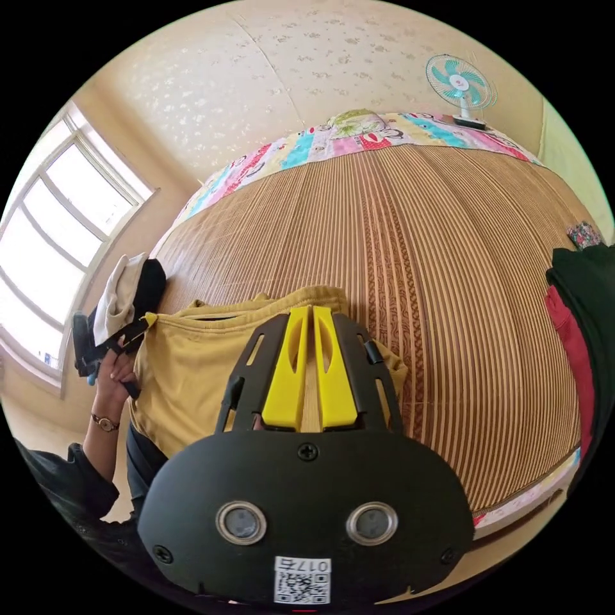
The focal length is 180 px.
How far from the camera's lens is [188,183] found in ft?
4.326

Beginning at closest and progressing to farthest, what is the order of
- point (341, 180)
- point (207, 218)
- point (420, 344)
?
1. point (420, 344)
2. point (341, 180)
3. point (207, 218)

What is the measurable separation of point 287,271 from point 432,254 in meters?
0.246

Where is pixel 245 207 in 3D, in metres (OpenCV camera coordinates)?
(-0.220, -0.369, 0.539)

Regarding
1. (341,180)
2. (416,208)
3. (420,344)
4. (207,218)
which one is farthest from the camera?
(207,218)

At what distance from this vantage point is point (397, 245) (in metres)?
0.259

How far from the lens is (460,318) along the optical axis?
0.178 meters

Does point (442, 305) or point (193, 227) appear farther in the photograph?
point (193, 227)

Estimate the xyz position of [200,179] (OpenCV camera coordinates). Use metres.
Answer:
(-1.086, -1.353, 1.300)

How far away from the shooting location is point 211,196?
86.4 cm

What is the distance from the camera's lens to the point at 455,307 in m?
0.187

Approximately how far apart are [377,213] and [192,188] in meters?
2.056

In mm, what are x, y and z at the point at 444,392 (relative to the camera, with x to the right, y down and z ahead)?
(152, 87, 154)

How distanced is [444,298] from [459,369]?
93 millimetres

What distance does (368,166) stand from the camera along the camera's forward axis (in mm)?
404

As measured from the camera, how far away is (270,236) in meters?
0.396

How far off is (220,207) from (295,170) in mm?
372

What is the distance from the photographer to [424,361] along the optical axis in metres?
0.177

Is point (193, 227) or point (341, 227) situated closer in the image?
point (341, 227)

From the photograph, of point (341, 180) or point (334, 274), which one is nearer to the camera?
point (334, 274)

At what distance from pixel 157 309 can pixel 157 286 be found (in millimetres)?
104

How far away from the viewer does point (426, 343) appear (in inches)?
7.29

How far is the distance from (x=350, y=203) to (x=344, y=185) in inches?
3.90
